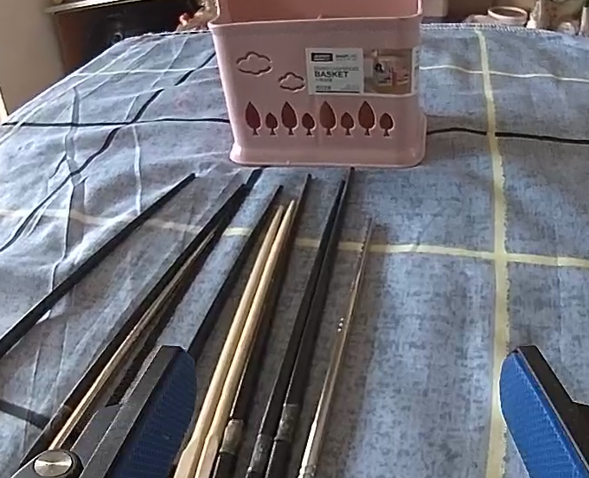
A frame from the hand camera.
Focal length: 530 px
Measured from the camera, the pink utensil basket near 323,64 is 35 cm away.
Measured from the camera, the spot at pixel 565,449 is 8 cm away.
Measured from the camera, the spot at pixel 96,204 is 38 cm away.
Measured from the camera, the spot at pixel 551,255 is 27 cm away.
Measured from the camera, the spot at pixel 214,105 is 50 cm away.
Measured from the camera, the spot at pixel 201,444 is 21 cm away.
